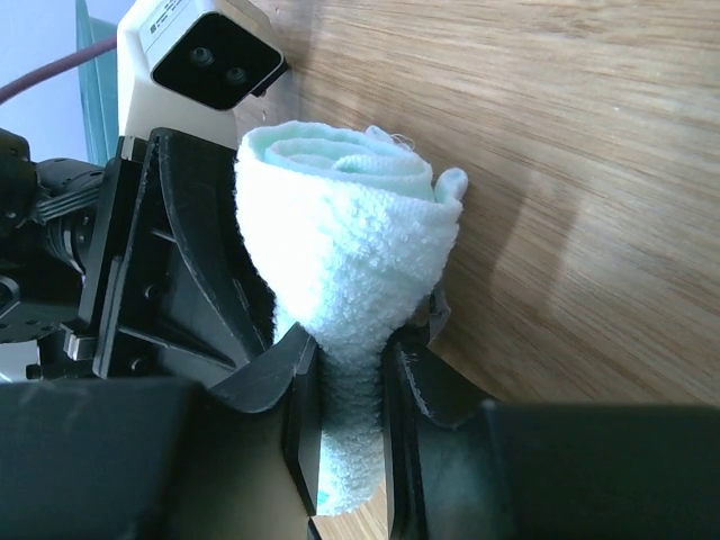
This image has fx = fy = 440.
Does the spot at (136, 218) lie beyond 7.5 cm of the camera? Yes.
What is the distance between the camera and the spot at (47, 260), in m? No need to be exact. That's 0.24 m.
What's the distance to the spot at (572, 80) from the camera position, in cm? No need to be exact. About 9 cm.
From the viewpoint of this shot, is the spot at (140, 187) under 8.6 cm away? No.
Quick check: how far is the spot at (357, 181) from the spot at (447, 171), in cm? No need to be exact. Just about 3 cm.
